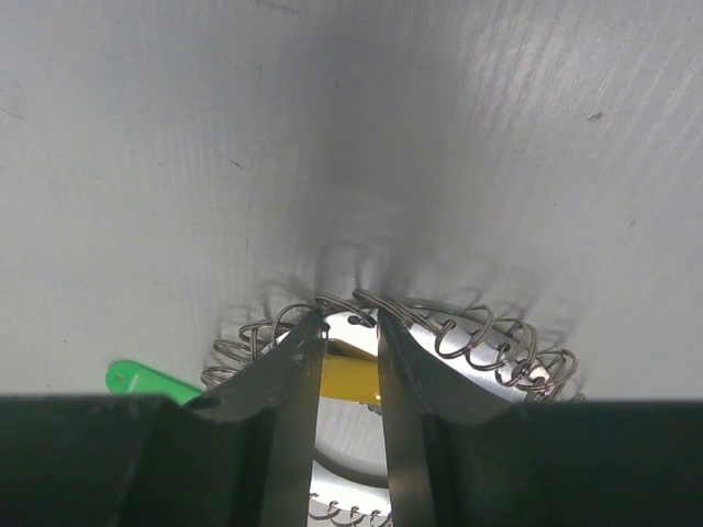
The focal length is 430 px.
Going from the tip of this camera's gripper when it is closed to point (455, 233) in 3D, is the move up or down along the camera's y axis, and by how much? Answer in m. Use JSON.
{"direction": "up", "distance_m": 0.029}

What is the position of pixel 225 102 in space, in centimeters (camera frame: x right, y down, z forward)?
(-3.5, -4.6, 11.8)

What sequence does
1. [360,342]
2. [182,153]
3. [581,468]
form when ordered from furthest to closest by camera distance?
[360,342]
[182,153]
[581,468]

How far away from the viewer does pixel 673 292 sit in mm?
138

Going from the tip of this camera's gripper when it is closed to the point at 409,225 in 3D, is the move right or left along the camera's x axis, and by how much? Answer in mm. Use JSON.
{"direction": "right", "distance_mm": 19}

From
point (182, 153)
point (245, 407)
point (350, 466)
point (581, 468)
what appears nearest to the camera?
point (581, 468)

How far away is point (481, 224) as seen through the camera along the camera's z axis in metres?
0.131

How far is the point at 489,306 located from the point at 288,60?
100 mm

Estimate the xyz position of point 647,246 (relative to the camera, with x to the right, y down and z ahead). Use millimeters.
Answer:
(90, -7, 130)

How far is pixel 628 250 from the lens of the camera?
13.2cm

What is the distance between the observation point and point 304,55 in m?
0.109

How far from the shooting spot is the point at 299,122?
119 mm

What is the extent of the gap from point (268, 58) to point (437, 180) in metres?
0.057

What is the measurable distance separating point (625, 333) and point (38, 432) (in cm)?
16.8

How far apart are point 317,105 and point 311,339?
0.207 ft

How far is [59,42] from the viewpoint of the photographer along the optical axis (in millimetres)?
113

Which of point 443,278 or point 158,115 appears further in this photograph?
point 443,278

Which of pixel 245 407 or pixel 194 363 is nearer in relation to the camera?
pixel 245 407

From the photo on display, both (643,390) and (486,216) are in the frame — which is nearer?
(486,216)

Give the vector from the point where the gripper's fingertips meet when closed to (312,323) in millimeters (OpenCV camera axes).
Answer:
(-11, -1, -21)

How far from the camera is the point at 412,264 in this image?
0.142 meters

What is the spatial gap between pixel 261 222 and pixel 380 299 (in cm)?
4.8

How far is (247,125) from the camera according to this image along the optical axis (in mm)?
121

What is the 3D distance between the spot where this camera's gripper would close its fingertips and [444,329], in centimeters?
3.6

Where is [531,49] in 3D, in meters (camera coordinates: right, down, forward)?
(0.043, -0.054, 0.104)

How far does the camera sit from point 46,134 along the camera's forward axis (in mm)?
128

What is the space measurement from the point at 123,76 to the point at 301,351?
89 millimetres
